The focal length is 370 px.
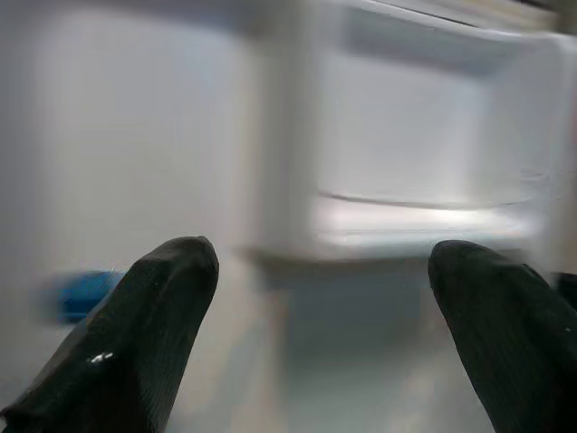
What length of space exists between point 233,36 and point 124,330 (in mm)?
210

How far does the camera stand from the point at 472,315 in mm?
79

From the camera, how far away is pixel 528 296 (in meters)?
0.07

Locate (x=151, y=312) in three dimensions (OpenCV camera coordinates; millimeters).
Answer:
(-24, 16, 64)

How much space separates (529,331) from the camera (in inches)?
2.46

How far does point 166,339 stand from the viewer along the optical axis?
0.226ft

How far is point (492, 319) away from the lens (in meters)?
0.07

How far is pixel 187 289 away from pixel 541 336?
65 millimetres

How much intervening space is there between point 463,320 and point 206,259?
6.2cm

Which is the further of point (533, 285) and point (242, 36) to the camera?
point (242, 36)

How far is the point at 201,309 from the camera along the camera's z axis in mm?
89

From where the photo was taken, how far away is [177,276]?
0.07 m

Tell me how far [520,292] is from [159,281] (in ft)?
0.22

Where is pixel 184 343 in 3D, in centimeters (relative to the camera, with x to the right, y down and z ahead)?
(-2.2, 2.7, 8.0)

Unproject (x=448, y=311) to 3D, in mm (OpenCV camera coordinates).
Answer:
(40, 23, 91)

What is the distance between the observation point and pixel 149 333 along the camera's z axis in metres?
0.06

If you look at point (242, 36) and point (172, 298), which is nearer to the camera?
point (172, 298)

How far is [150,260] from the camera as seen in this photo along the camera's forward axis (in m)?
0.08
